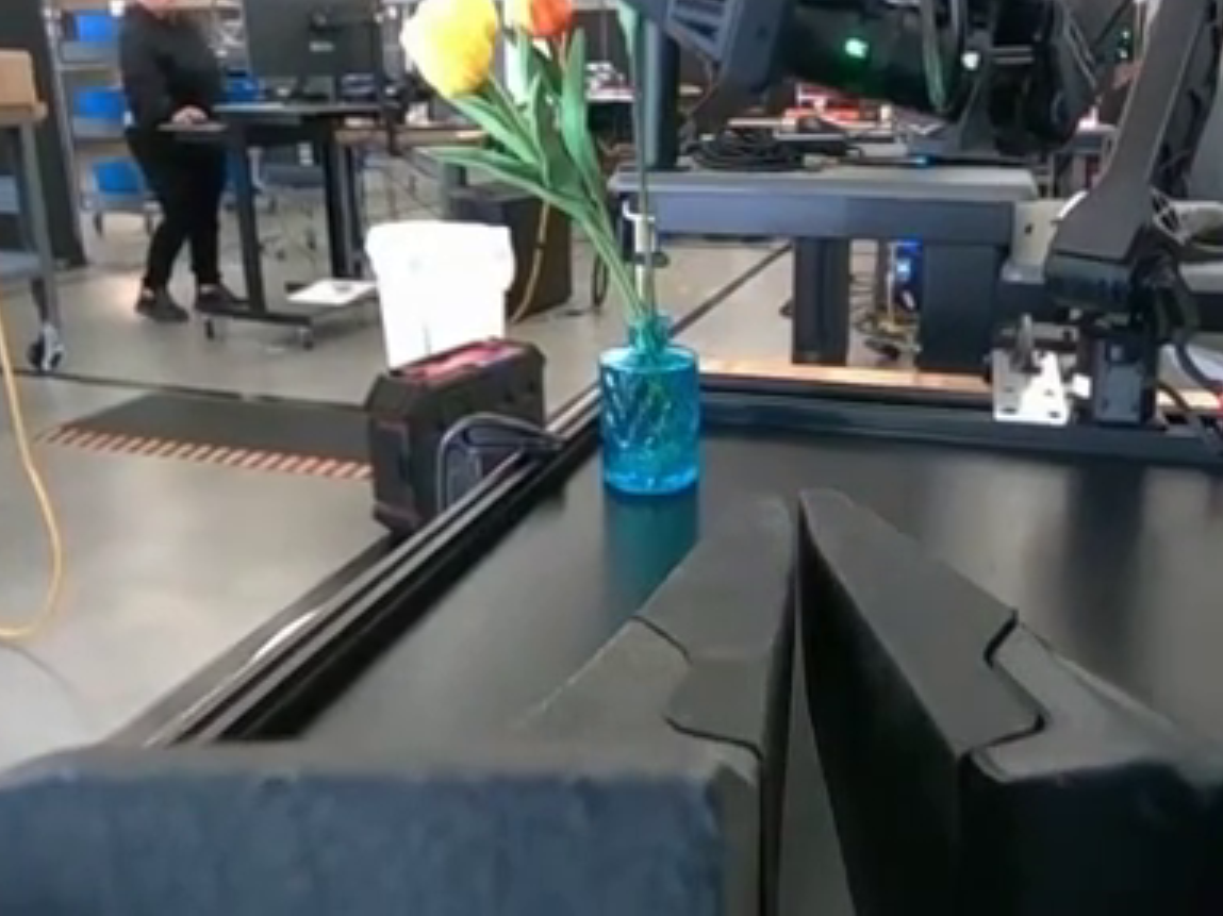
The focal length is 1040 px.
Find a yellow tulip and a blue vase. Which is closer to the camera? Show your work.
Yellow tulip: at (455, 23), depth ≈ 50.8 cm
Blue vase: at (646, 368), depth ≈ 63.5 cm
Comparison: 50.8 < 63.5
Closer: yellow tulip
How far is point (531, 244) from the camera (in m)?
4.475
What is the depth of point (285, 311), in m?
4.191
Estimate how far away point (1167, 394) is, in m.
0.739
